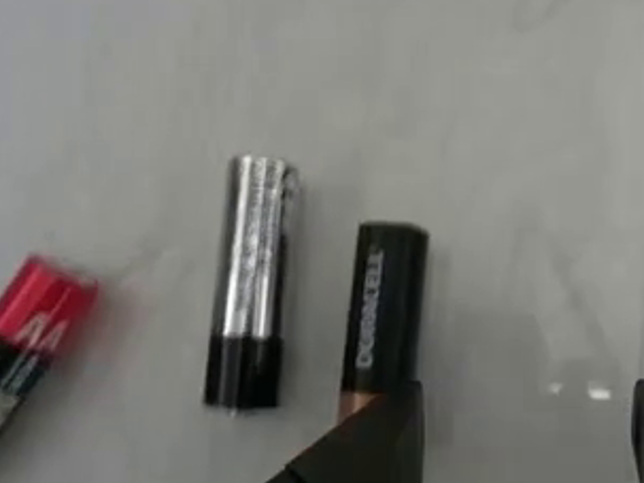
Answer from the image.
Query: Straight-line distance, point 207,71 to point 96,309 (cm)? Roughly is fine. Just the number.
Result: 6
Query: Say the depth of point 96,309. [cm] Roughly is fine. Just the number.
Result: 15
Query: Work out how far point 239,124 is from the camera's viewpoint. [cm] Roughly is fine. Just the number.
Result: 15
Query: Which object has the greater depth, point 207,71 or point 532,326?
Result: point 207,71
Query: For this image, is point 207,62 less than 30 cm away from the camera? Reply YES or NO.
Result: YES
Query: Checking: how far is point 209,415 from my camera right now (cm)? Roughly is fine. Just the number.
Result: 14
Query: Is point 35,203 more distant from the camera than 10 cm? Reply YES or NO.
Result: YES
